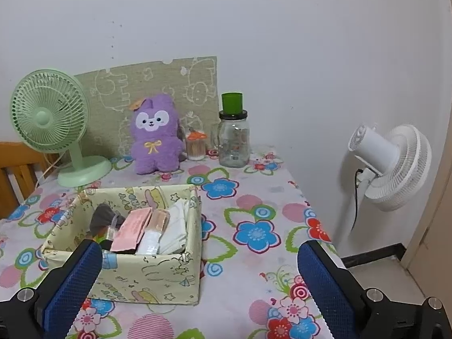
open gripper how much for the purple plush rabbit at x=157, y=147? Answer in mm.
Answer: 119mm or so.
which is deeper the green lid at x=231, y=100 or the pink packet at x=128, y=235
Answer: The farther one is the green lid.
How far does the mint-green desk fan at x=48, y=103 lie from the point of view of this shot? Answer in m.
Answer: 0.468m, roughly.
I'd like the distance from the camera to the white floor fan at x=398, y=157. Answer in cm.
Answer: 54.9cm, roughly.
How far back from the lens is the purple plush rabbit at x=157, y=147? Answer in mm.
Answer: Estimated at 617mm.
